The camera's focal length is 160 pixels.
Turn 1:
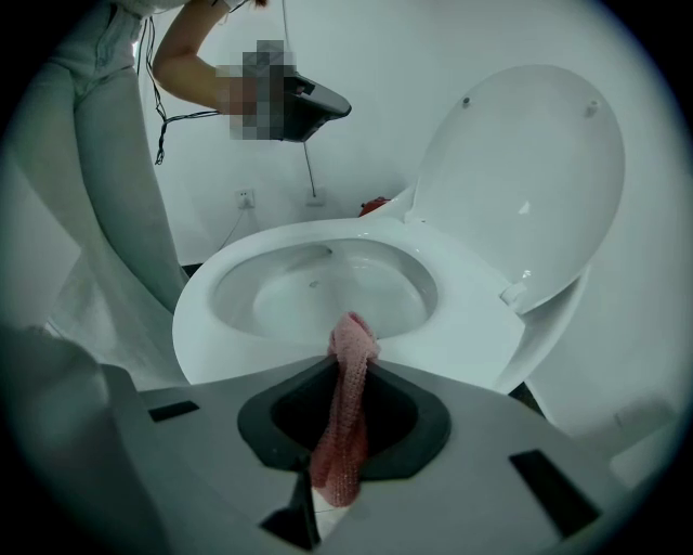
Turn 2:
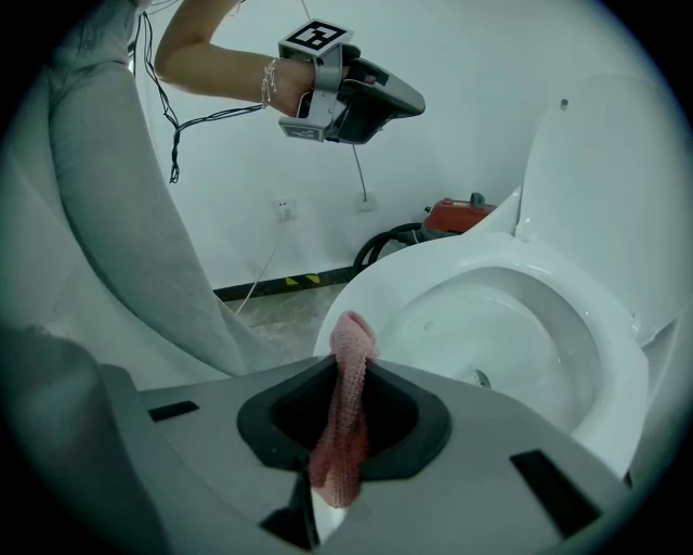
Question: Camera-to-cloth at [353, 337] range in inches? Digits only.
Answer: 4.2

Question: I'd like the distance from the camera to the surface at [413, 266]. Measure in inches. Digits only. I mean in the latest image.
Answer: 8.2

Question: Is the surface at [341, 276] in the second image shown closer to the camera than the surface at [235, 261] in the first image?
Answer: No.

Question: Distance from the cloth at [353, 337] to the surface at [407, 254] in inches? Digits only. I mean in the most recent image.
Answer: 6.5

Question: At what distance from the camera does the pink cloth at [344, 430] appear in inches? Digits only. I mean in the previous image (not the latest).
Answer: 3.2

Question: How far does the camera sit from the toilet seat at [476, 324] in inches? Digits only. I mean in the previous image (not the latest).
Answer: 5.5

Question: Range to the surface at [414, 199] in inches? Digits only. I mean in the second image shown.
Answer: 28.2

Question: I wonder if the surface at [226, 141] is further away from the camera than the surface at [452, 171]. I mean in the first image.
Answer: Yes.

